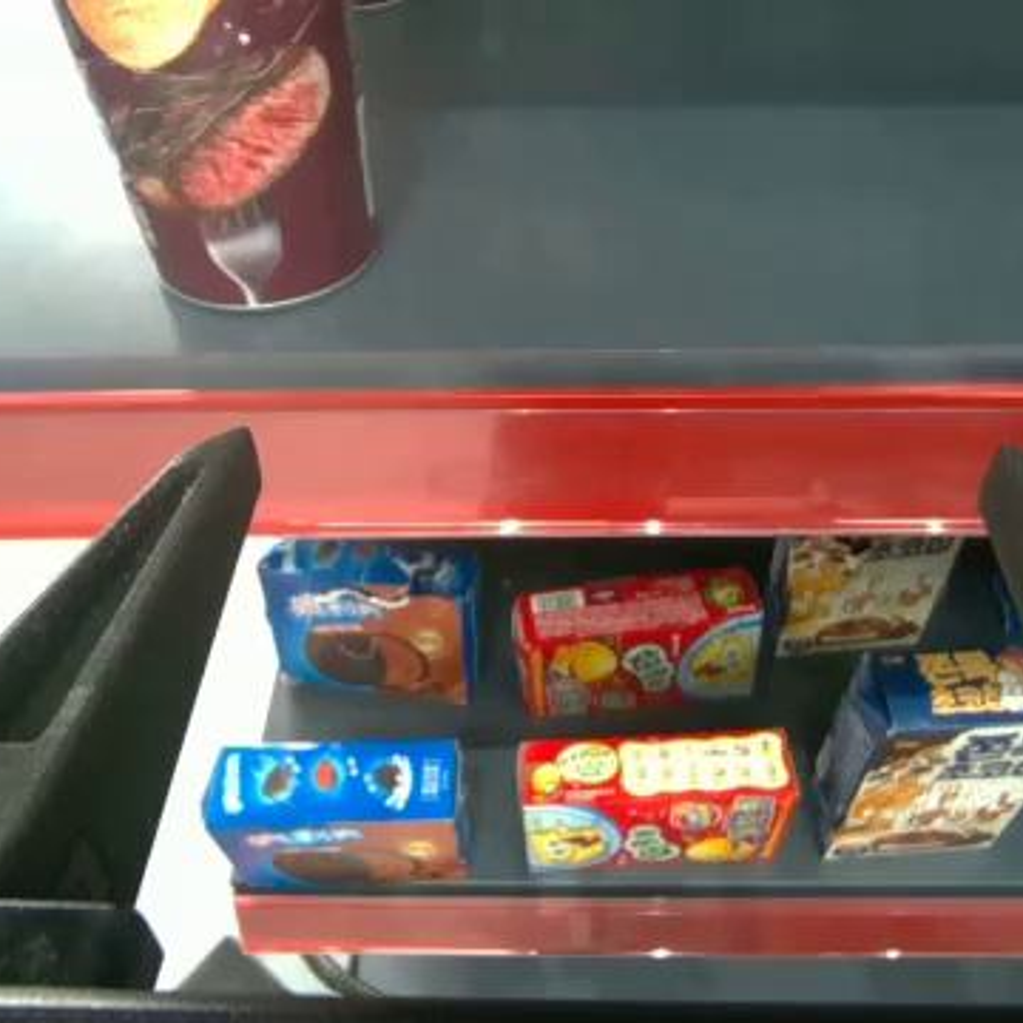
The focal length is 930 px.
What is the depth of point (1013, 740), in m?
0.460
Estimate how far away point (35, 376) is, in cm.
23.6
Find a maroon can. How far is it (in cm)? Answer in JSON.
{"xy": [220, 75], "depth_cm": 20.7}
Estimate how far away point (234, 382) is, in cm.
23.6
